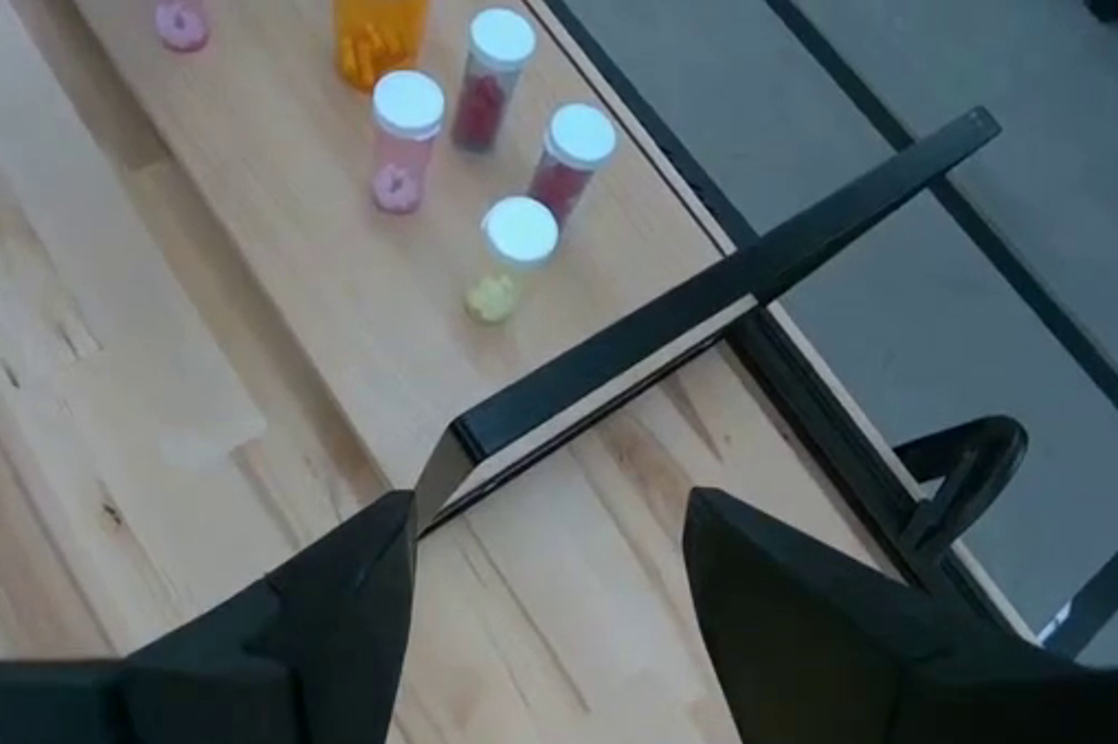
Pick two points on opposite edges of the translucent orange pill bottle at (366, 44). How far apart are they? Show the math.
Physical size ≈ 3.7 cm
Edges: (337, 44), (418, 44)
Apparent size = 418 − 337 = 81 px
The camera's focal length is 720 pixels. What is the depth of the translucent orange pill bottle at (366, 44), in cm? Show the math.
Depth = focal length × physical size / apparent size = 720 × 3.7 / 81 = 32.9 cm
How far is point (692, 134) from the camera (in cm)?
154.6
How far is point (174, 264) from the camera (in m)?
0.338
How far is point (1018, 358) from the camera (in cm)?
150.8
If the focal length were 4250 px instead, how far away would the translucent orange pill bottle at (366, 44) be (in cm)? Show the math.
Depth = focal length × physical size / apparent size = 4250 × 3.7 / 81 = 194.1 cm
